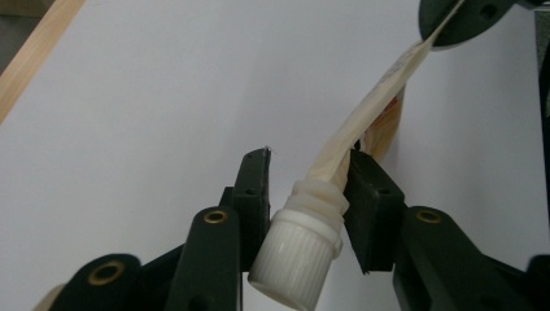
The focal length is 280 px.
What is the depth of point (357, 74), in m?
0.25
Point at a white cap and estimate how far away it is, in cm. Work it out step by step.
Location: (302, 242)
Edge pixels: (271, 228), (335, 256)
Apparent size = √((335 - 271)² + (256 - 228)²) = 70 px
Actual size ≈ 1.9 cm
Depth = focal length · actual size / apparent size = 280 · 1.9 / 70 = 7.6 cm
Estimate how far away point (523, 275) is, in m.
0.06
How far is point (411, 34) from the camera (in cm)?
25.6
